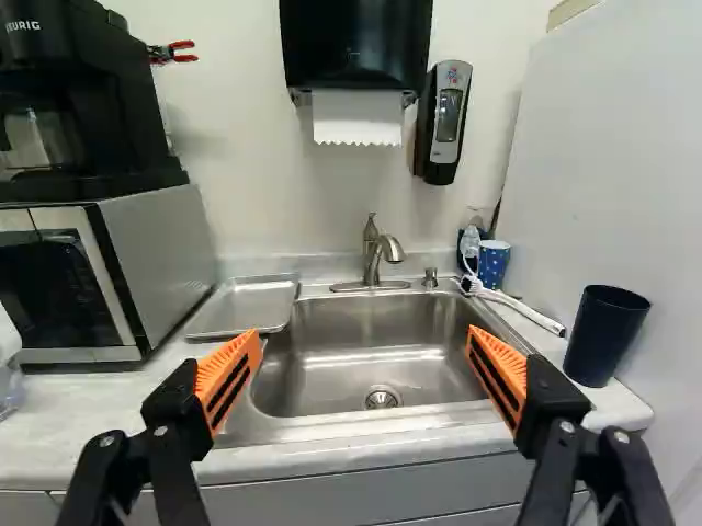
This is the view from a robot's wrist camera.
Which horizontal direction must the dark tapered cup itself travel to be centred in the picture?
Left.
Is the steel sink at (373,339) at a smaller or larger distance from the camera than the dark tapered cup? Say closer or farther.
Farther.
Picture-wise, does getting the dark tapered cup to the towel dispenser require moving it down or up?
Up.
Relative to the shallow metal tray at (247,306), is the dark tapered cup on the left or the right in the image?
Right.
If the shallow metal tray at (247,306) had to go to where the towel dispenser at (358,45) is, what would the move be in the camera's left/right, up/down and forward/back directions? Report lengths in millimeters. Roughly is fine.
Right by 309 millimeters, then up by 532 millimeters, then back by 224 millimeters.
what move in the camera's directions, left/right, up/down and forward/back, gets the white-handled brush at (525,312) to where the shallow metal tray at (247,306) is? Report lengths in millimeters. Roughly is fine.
Left by 735 millimeters, then up by 10 millimeters, then forward by 59 millimeters.
